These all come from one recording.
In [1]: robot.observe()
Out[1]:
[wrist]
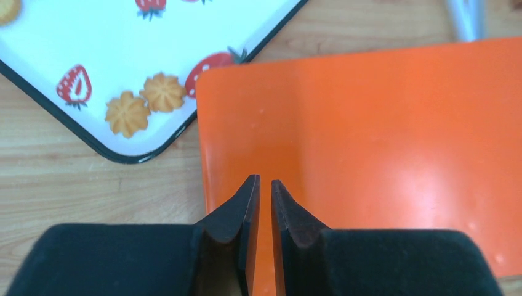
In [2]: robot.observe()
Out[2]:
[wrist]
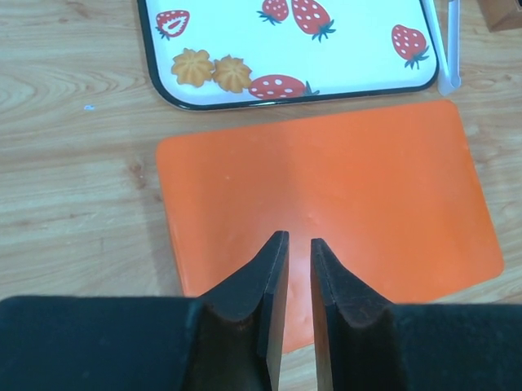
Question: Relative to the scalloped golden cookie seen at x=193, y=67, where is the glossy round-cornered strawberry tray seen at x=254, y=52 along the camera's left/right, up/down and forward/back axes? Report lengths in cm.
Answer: 6.2 right; 2.5 up; 2.3 forward

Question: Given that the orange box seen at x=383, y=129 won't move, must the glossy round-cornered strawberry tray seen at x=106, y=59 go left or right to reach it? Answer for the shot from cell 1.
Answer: right

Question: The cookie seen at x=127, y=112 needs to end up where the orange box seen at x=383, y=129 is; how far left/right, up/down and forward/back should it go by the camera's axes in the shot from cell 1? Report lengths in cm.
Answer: 23.9 right; 2.1 down; 4.4 back

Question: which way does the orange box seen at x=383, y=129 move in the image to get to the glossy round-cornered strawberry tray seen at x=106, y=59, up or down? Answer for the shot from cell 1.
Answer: up

